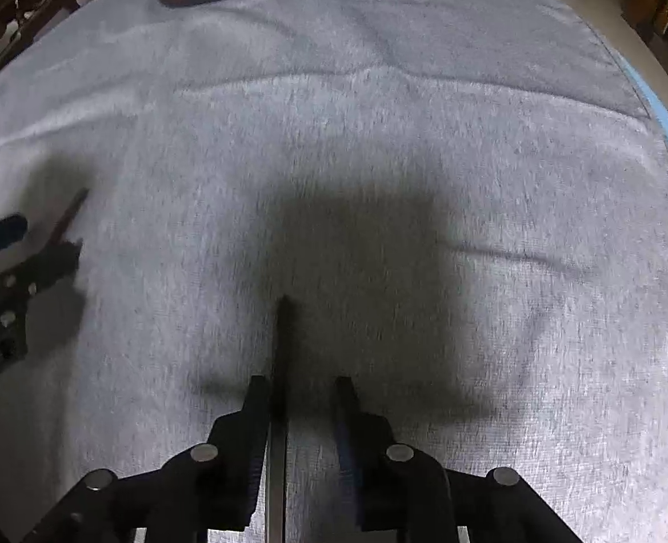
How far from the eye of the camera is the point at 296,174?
16.0 centimetres

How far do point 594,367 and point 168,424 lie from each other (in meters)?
0.188

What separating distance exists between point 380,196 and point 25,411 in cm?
21.7

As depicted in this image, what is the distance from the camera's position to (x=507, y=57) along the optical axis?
0.627ft

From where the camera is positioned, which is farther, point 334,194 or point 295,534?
point 334,194

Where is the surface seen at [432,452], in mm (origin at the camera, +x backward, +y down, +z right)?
(-116, 67, 39)

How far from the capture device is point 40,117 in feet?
0.674

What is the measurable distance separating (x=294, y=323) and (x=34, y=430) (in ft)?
0.506

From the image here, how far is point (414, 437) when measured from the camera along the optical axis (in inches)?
4.68

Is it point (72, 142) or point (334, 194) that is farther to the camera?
point (72, 142)

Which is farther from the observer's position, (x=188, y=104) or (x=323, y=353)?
(x=188, y=104)

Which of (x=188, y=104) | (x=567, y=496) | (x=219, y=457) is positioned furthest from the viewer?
(x=188, y=104)

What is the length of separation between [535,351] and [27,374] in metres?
0.251

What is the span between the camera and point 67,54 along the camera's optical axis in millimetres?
244

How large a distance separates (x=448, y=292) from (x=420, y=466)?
8.0 centimetres

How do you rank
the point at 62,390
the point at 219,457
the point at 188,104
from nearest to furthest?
1. the point at 219,457
2. the point at 62,390
3. the point at 188,104

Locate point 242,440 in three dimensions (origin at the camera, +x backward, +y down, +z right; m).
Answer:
(-0.081, 0.044, -0.023)

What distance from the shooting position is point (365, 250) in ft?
0.476

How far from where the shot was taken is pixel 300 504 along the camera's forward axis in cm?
11.1

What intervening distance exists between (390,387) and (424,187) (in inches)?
3.47

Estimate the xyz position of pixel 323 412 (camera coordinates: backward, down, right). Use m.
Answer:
(-0.124, 0.052, -0.003)

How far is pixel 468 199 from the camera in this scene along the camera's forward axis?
0.151 m

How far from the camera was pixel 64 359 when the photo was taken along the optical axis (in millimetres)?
133
